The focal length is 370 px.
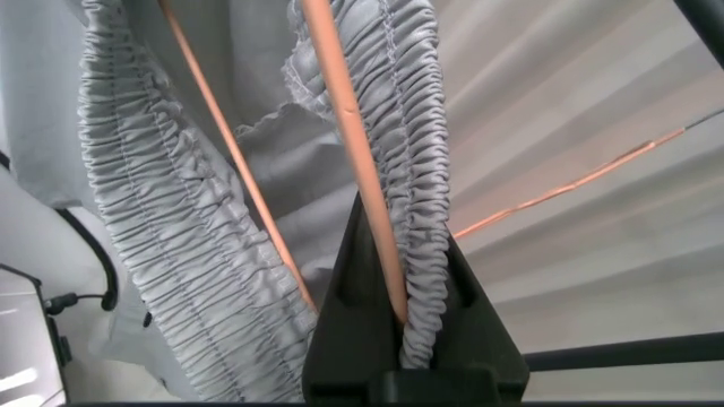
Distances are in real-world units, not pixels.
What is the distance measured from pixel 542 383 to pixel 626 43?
38.22 inches

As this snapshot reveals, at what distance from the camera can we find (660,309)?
83.7 cm

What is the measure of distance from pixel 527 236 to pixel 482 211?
160 mm

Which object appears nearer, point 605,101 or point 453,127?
point 605,101

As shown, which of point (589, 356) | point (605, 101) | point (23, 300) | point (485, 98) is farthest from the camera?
point (485, 98)

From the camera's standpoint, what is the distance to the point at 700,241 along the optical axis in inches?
29.57

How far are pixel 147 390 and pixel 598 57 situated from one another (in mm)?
1351

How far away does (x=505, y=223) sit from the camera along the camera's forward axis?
110.1 cm

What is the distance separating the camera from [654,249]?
0.818 meters

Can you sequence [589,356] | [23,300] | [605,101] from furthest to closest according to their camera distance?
[605,101] → [23,300] → [589,356]

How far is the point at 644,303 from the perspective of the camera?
0.861 m

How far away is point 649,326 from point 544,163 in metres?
0.466

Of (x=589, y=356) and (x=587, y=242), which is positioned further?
(x=587, y=242)

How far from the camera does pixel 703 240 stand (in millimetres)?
747

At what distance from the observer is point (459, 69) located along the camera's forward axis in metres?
1.137

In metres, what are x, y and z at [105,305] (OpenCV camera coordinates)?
(-0.633, 0.256, 0.911)

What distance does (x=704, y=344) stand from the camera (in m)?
0.292

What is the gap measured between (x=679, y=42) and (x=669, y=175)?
273mm

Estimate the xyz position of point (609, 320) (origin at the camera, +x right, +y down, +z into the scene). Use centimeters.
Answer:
(65.2, 30.1, 92.8)

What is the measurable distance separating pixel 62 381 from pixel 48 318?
4.63 inches

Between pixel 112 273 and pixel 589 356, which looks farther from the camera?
pixel 112 273

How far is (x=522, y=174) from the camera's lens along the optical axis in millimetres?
1043

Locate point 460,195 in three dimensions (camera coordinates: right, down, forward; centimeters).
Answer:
(34.7, -3.1, 121.9)
